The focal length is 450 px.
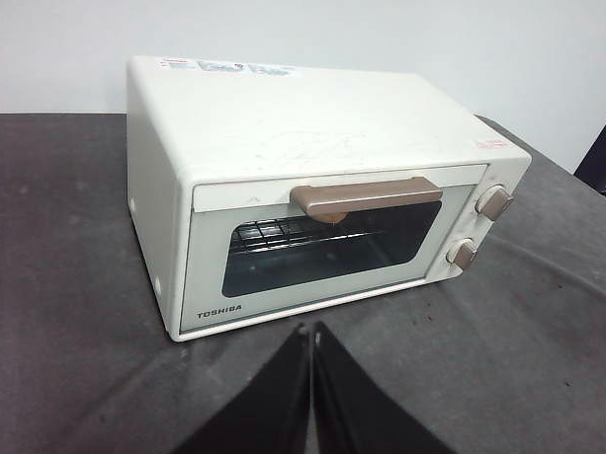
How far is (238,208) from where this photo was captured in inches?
13.14

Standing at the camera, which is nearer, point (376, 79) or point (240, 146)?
point (240, 146)

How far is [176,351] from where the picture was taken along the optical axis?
0.43 meters

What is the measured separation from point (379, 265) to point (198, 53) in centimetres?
47.9

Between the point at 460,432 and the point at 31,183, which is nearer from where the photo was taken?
the point at 460,432

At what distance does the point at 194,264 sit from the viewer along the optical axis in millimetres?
353

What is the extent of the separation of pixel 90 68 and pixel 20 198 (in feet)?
0.81

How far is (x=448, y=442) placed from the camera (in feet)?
1.36

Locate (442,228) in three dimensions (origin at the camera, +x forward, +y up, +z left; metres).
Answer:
(0.482, -0.002, -0.150)

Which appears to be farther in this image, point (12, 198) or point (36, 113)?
point (36, 113)

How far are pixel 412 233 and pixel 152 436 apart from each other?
304 mm

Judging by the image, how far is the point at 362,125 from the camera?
1.388 ft

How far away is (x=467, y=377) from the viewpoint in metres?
0.48

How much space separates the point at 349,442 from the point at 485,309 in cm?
55.9

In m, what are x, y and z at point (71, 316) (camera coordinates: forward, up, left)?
(0.433, -0.085, 0.220)

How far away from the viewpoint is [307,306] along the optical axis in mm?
469

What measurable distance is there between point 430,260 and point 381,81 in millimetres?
221

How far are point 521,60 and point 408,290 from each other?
847 mm

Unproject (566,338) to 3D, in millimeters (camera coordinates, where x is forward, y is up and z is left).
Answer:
(568, -142, -336)

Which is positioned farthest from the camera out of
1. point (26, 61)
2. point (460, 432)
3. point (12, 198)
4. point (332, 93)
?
point (26, 61)

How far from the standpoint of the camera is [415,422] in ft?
0.24

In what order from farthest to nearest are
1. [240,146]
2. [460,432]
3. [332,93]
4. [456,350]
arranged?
1. [456,350]
2. [332,93]
3. [460,432]
4. [240,146]

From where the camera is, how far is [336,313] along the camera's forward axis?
510 mm
